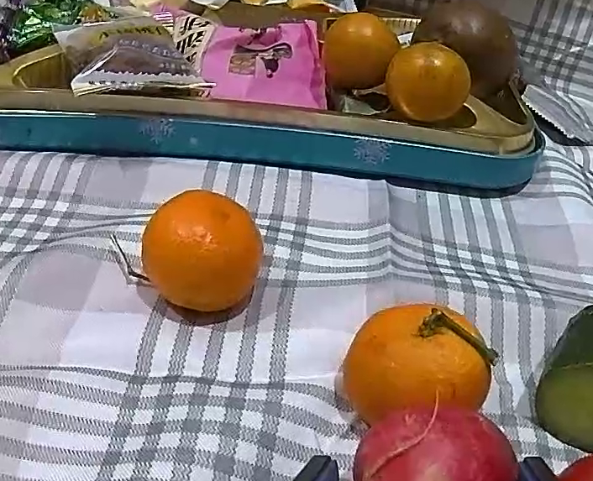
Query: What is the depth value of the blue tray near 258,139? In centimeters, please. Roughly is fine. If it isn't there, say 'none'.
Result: 28
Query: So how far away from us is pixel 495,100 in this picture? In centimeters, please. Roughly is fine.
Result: 32
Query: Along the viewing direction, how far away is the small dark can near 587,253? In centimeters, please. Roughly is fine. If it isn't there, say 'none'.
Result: none
